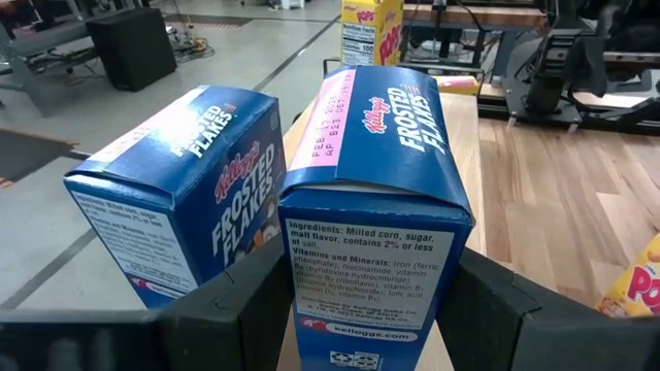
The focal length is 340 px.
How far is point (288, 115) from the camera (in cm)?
256.5
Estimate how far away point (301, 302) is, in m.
0.09
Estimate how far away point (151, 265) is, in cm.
11.9
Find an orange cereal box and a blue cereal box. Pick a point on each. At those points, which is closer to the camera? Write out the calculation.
Orange cereal box: at (631, 300), depth ≈ 29.9 cm
Blue cereal box: at (376, 214), depth ≈ 7.0 cm
Comparison: 7.0 < 29.9
Closer to the camera: blue cereal box
